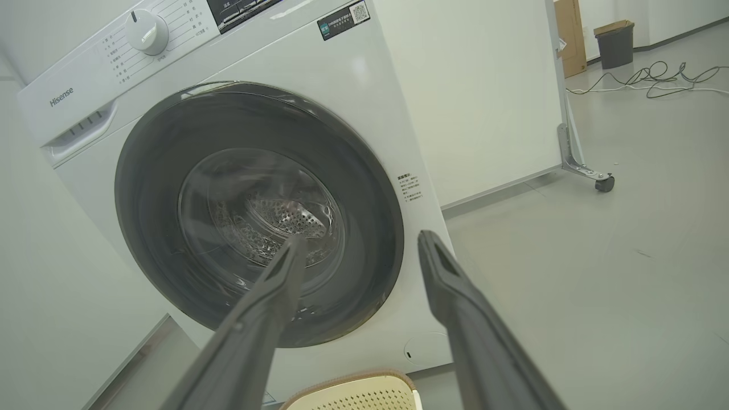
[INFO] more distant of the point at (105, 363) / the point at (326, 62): point at (105, 363)
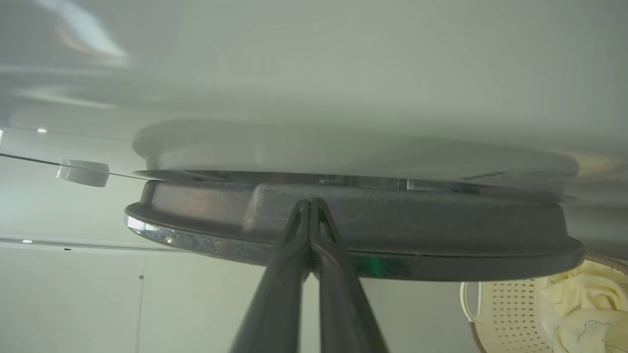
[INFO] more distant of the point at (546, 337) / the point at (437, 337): point at (437, 337)
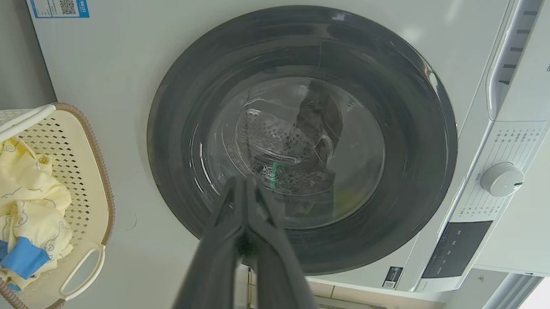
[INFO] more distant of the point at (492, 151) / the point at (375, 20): point at (492, 151)
